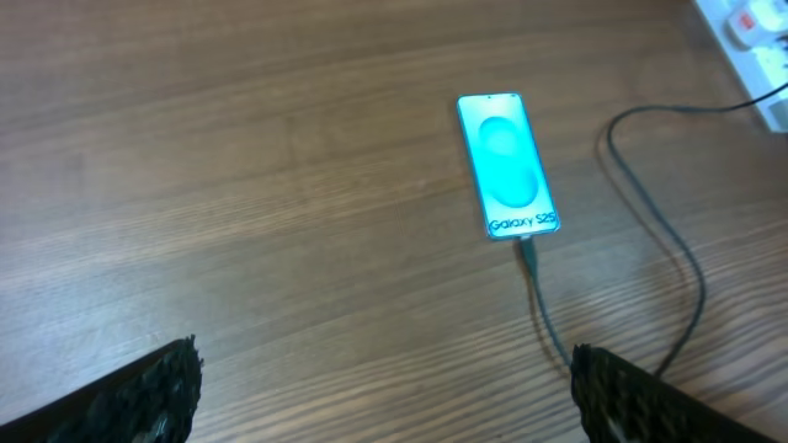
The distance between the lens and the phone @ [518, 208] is 37 centimeters.
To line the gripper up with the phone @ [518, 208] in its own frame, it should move 11 centimeters right and 8 centimeters down.
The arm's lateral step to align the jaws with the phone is 11 centimeters right.
